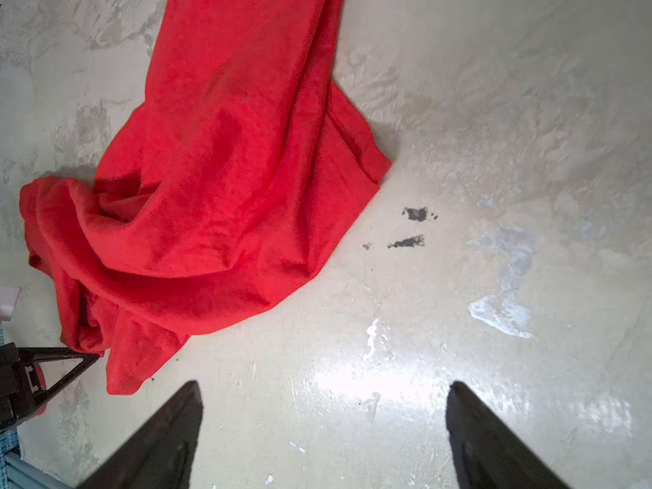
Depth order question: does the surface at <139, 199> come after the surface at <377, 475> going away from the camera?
yes
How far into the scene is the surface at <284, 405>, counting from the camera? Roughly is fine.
260 millimetres
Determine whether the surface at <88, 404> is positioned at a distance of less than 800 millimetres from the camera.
yes
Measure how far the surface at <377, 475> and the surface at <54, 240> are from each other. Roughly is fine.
358 millimetres
